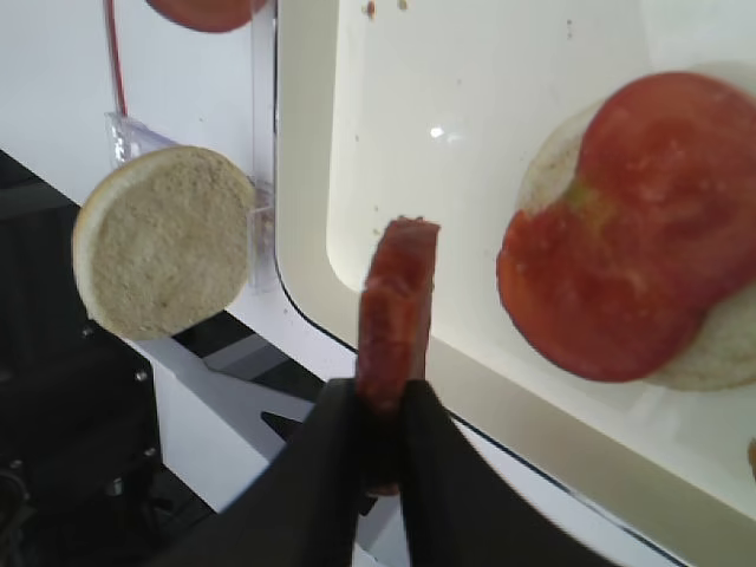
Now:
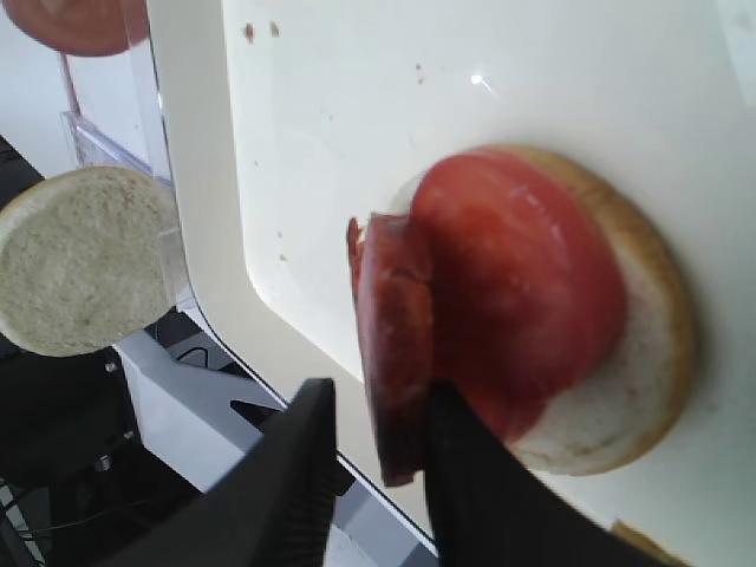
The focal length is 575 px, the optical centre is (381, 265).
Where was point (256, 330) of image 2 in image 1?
[340, 307]
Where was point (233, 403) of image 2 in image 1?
[263, 414]
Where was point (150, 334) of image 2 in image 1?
[183, 345]
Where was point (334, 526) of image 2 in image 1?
[358, 546]
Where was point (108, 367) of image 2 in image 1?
[138, 376]
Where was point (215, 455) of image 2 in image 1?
[237, 469]
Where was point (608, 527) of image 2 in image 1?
[743, 448]
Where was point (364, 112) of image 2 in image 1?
[502, 72]
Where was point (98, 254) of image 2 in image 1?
[183, 233]
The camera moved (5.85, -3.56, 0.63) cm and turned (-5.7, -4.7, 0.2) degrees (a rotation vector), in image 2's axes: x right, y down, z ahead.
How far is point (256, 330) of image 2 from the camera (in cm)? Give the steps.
Match in image 1: (340, 307)
Lens distortion: small
Corrected for the turn = (340, 307) rotated by (5.7, 4.7, -0.2) degrees = (387, 250)
Parallax in x = 387 − 256 = 131 px
Pixels from centre = 387 − 381 = 6 px
Depth = (focal length × move right − pixels from centre × move ahead) ÷ parallax = (575 × 5.85 − 6 × 0.63) ÷ 131 = (3363.75 − 3.78) ÷ 131 = 3359.97 ÷ 131 = 25.6 cm
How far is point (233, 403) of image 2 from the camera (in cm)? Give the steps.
Match in image 1: (263, 414)
Lens distortion: small
Corrected for the turn = (263, 414) rotated by (5.7, 4.7, -0.2) degrees = (314, 353)
Parallax in x = 314 − 233 = 81 px
Pixels from centre = 314 − 381 = -67 px
Depth = (focal length × move right − pixels from centre × move ahead) ÷ parallax = (575 × 5.85 − (-67) × 0.63) ÷ 81 = (3363.75 − (-42.21)) ÷ 81 = 3405.96 ÷ 81 = 42.0 cm
